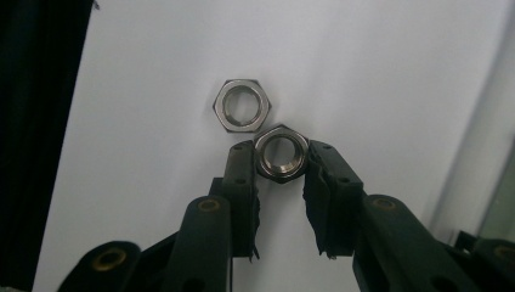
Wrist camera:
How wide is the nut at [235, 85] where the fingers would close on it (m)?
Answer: 0.022 metres
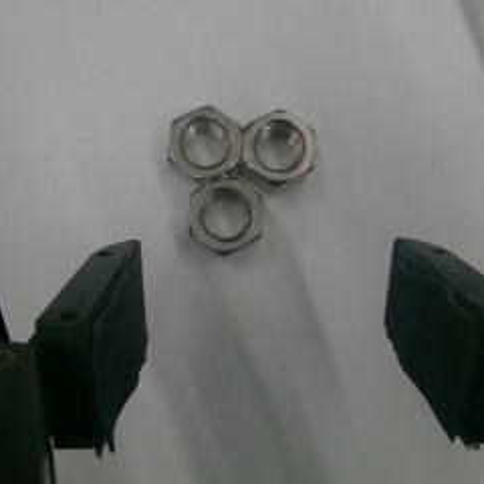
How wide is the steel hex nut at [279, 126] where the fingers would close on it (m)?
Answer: 0.022 metres
